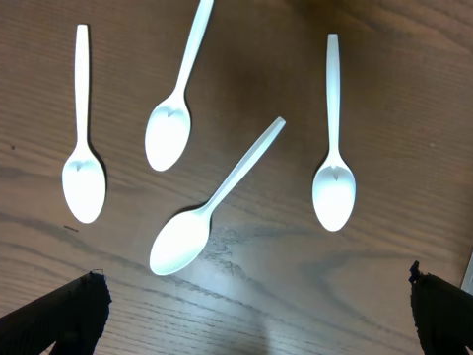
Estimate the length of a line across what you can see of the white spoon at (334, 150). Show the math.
Physical span ≈ 17.0 cm
Opposite edges: (334, 35), (334, 231)
Apparent span = 231 − 35 = 196 px
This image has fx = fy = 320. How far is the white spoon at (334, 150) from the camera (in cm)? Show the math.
Depth = focal length × physical span ÷ apparent span = 320 × 17.0 ÷ 196 = 27.8 cm
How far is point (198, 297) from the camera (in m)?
0.29
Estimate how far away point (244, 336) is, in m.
0.29
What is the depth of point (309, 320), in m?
0.29
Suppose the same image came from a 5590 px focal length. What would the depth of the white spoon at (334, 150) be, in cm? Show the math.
Depth = focal length × physical span ÷ apparent span = 5590 × 17.0 ÷ 196 = 484.8 cm
